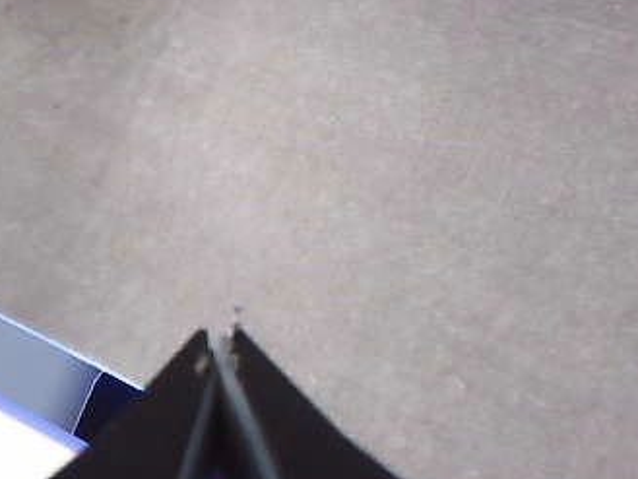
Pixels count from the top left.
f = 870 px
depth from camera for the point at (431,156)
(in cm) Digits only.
38.1
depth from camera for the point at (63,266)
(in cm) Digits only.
41.6
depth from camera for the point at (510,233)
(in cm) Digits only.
36.9
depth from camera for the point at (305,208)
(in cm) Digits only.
39.1
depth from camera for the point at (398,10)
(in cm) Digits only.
39.3
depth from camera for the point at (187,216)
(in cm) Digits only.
40.4
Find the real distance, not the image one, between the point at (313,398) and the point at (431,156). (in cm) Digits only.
11.5
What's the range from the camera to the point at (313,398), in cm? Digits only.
37.9
